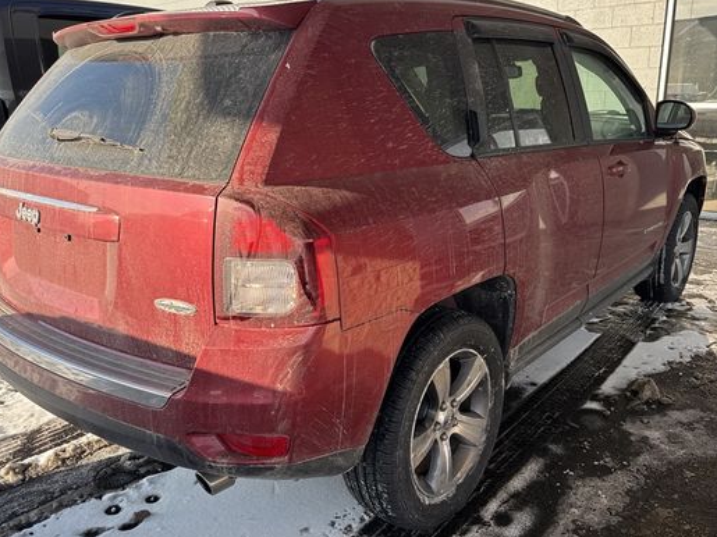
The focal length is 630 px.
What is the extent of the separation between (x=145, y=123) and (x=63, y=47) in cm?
93

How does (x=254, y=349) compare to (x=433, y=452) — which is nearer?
(x=254, y=349)

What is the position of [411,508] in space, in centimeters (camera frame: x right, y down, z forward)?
(18, 83, 216)

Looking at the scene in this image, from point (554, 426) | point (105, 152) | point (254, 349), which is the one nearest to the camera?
point (254, 349)

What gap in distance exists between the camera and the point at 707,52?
7.70m

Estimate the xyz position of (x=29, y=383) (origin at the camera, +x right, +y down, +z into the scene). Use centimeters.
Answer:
(-108, 38, 210)

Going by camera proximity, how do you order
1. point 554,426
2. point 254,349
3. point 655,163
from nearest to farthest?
1. point 254,349
2. point 554,426
3. point 655,163

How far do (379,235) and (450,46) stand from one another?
3.09 feet

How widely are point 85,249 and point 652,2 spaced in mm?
7950

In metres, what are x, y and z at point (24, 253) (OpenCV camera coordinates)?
(-1.17, -0.05, 2.25)

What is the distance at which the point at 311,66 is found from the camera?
6.10ft

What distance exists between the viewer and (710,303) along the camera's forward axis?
4.84 m

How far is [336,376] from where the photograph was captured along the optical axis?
1.76 metres

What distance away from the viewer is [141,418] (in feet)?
5.93

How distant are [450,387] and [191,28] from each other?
59.2 inches

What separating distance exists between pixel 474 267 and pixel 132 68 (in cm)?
133

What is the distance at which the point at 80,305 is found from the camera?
2.07 meters

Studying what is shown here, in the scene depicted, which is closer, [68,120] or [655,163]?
[68,120]

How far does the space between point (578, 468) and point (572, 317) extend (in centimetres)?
77

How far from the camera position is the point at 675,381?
3.50m

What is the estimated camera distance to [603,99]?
11.8 feet

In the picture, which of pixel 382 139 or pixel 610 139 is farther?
pixel 610 139

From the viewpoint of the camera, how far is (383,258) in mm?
1840
